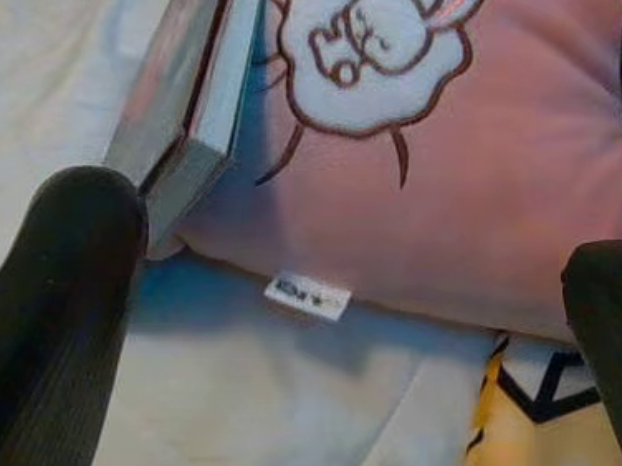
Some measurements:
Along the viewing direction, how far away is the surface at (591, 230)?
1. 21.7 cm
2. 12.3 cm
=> 1. 21.7 cm
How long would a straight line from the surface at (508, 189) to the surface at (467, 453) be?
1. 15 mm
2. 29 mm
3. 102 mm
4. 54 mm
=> 3. 102 mm
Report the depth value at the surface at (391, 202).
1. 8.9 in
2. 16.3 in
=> 1. 8.9 in
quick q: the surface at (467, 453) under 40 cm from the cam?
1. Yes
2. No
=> 1. Yes
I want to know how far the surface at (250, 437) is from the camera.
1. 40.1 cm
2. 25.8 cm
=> 2. 25.8 cm
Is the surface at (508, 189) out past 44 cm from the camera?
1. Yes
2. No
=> 2. No
